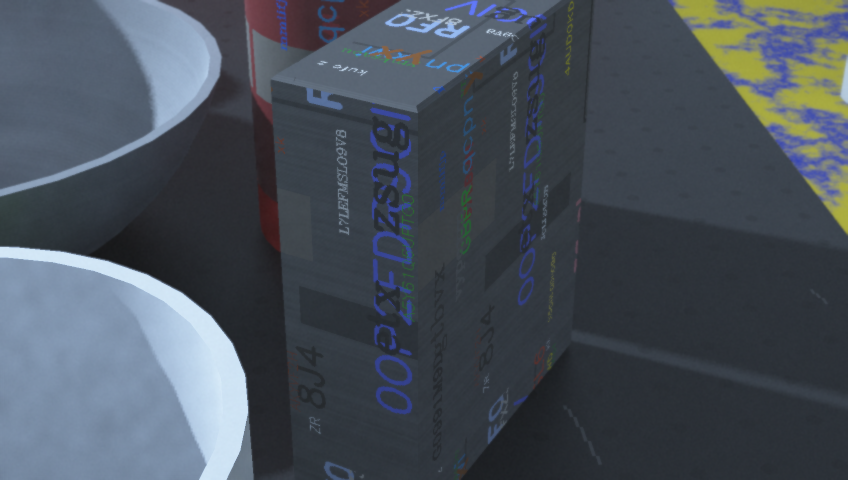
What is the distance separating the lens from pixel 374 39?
0.24 metres

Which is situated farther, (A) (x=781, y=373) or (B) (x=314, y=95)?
(A) (x=781, y=373)

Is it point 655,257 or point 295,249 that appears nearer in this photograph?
point 295,249

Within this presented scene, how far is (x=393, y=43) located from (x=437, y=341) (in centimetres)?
5.5

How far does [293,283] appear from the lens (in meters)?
0.24

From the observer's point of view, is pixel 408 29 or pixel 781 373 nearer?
pixel 408 29

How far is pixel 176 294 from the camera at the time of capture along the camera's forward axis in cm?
18.0

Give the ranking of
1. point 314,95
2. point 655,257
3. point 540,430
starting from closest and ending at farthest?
1. point 314,95
2. point 540,430
3. point 655,257

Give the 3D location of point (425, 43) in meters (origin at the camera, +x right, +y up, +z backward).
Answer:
(0.000, 0.035, -0.235)

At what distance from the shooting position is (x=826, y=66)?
7.275 ft

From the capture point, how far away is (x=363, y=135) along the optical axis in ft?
0.72

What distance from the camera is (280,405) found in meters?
0.29

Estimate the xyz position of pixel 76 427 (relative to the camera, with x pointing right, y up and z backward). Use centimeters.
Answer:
(-5.4, -2.9, -20.3)

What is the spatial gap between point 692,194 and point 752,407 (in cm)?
10.2

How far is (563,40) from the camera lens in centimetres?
26.0

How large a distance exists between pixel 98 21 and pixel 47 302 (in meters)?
0.22

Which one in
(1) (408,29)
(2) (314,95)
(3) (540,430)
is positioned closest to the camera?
(2) (314,95)

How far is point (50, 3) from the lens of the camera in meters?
0.40

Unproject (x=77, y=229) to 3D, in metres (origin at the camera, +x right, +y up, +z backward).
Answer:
(-0.080, 0.002, -0.300)

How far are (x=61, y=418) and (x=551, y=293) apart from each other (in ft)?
0.40

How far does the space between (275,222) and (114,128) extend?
67mm

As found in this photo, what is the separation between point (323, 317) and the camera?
242mm
